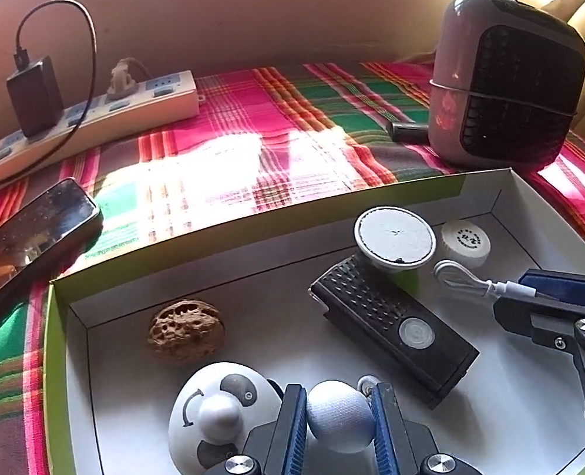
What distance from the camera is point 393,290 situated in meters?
0.133

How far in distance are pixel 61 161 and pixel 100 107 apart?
0.059 meters

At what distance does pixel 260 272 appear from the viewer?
0.165 meters

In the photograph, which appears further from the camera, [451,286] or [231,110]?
[231,110]

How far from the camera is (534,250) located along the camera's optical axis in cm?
17.3

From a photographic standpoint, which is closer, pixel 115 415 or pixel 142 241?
pixel 115 415

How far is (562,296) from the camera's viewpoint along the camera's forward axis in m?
0.126

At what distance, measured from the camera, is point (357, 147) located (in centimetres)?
25.3

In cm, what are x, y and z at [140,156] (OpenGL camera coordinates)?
(-11.6, 6.5, -25.7)

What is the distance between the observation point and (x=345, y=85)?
0.361 meters

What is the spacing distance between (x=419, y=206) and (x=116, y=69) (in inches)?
11.83

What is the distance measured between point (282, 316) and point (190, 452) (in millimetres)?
73

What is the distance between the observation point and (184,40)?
0.395 m

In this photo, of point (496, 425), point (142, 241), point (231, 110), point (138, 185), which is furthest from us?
point (231, 110)

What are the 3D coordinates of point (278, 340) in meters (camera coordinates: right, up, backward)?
(-0.006, -0.041, -0.142)

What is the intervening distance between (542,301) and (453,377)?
5.2 cm

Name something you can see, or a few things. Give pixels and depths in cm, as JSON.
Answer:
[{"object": "small white textured ball", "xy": [340, 416], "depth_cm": 9.6}]

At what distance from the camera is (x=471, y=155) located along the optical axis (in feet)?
0.737
